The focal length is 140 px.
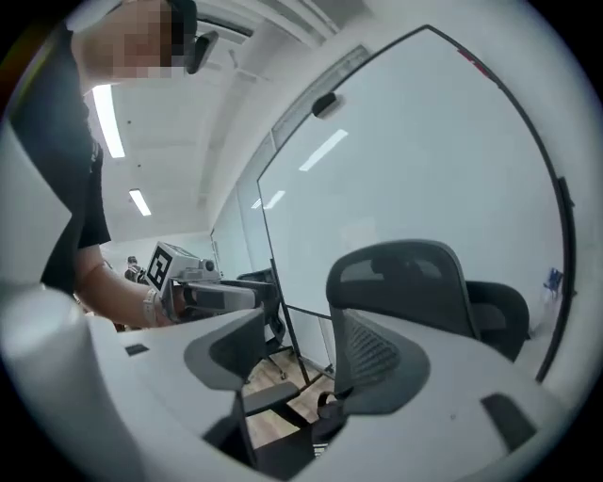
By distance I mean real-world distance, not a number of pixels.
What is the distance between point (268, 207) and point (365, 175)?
2.220 ft

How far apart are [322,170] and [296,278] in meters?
0.579

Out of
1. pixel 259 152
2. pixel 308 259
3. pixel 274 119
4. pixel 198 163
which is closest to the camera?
pixel 308 259

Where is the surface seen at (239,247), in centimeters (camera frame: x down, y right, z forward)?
(10.5, -106.5, 229.5)

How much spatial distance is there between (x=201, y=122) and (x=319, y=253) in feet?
9.597

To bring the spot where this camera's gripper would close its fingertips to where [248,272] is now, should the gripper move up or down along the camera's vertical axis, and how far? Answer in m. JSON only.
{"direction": "down", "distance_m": 0.465}

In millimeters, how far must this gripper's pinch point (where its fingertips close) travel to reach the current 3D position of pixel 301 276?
673

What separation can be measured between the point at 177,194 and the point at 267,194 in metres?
3.829

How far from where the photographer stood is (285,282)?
0.909m

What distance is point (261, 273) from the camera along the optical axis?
44.61 inches

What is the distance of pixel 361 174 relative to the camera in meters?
0.423

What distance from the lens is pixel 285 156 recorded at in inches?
28.18

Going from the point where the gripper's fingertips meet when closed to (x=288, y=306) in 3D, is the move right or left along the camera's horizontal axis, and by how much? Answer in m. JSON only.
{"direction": "left", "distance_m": 0.088}

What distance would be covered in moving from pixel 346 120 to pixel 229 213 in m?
2.535

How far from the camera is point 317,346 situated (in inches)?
46.84

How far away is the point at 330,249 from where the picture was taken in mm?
584

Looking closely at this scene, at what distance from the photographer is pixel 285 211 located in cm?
79.7

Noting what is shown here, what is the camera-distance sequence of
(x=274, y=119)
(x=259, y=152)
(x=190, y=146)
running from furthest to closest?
(x=190, y=146) → (x=259, y=152) → (x=274, y=119)

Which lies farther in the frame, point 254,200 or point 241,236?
point 241,236

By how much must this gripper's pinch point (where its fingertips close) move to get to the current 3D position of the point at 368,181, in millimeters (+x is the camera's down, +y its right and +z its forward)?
(-243, 217, 302)

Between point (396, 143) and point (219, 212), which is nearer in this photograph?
point (396, 143)

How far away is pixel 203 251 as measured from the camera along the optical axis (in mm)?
3715

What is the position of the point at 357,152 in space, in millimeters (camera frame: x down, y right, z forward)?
(-295, 184, 415)

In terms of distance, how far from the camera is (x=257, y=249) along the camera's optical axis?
1.867 metres

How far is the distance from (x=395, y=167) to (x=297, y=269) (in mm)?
657

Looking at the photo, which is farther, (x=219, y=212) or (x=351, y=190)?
(x=219, y=212)

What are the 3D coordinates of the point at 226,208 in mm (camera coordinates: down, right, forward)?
(-627, -1468, 2525)
